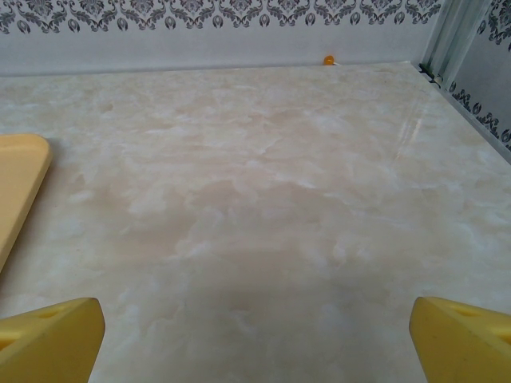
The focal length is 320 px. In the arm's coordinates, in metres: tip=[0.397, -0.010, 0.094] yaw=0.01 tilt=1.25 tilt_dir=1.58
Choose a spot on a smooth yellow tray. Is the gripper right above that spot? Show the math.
Smooth yellow tray: at (25, 153)
Where the gripper would land: below the picture
Gap right in the picture: about -0.201 m
Gap up in the picture: about 0.179 m
Picture right, in the arm's axes = (cos(yaw), sin(yaw)) = (cos(0.01), sin(0.01)) = (1.000, 0.010)
Picture up, in the arm's axes = (-sin(yaw), cos(yaw)) = (-0.010, 1.000)
Move = gap right * picture right + gap up * picture up = -0.201 * (1.000, 0.010) + 0.179 * (-0.010, 1.000) = (-0.203, 0.177) m
Goal = tip + move = (0.397, -0.010) + (-0.203, 0.177) = (0.194, 0.167) m
Distance to move = sqrt((-0.203)^2 + 0.177^2) = 0.269 m
Lined up (within 0.02 m)? 0.269 >= 0.02, so no
